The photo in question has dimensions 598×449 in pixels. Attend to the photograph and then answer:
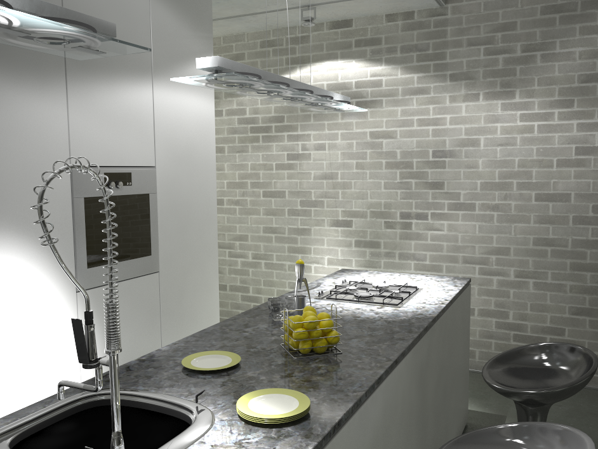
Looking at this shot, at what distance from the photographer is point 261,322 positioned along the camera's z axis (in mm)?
2630

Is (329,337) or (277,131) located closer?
(329,337)

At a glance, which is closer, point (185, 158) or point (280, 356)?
point (280, 356)

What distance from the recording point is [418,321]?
2.64 metres

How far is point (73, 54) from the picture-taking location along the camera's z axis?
1683mm

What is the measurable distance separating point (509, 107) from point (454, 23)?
2.66ft

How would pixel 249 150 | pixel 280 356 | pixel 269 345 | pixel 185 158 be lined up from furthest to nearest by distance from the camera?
pixel 249 150 > pixel 185 158 > pixel 269 345 > pixel 280 356

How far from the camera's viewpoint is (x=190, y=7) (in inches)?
157

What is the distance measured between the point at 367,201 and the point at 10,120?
9.92 ft

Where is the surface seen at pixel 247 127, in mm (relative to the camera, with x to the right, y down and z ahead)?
(-500, -933, 5449)

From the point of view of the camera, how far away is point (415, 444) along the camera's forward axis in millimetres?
2440

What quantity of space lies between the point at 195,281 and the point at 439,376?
6.52 feet

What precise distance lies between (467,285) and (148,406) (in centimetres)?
236

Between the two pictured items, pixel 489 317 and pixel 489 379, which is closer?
pixel 489 379

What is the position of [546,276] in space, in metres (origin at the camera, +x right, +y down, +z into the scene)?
(1.94, 0.41, 4.40)

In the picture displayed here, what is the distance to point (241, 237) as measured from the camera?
559 centimetres

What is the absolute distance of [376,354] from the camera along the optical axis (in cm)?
216

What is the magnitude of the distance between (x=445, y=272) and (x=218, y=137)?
2546 millimetres

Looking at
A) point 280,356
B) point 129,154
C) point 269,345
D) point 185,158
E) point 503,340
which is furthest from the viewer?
point 503,340

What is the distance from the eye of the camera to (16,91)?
9.08 ft

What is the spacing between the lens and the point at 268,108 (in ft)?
17.5

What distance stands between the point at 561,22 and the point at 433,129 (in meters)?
1.20

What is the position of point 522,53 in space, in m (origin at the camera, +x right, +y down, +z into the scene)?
(1.71, -1.31, 4.33)
